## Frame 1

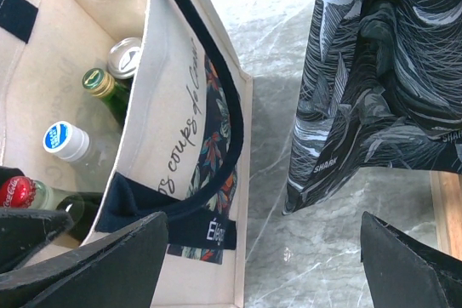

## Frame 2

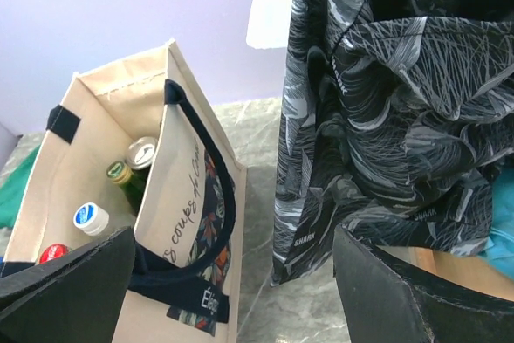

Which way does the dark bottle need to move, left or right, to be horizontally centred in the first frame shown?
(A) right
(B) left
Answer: (A)
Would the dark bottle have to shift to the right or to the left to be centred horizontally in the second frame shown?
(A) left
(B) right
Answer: (B)
